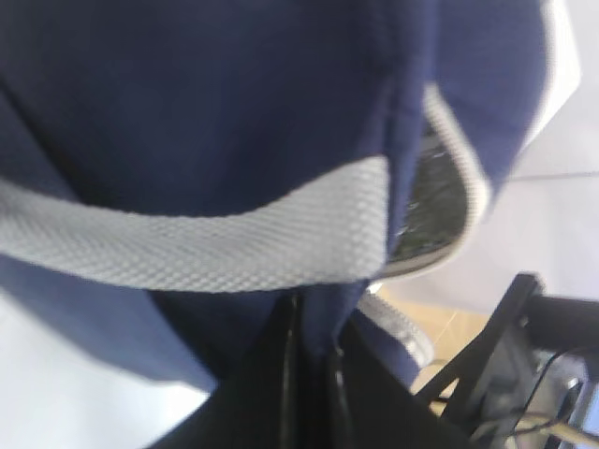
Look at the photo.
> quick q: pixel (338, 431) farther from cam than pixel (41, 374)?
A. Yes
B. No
B.
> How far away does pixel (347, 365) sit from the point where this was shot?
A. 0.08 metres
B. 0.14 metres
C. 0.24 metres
A.
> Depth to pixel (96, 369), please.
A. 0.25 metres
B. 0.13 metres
A.
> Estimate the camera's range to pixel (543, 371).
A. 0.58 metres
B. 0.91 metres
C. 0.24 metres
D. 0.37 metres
A.
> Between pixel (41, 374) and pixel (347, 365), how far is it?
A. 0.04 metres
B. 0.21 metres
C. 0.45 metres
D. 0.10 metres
B.
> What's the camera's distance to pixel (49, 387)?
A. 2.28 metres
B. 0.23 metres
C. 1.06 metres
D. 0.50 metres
B.
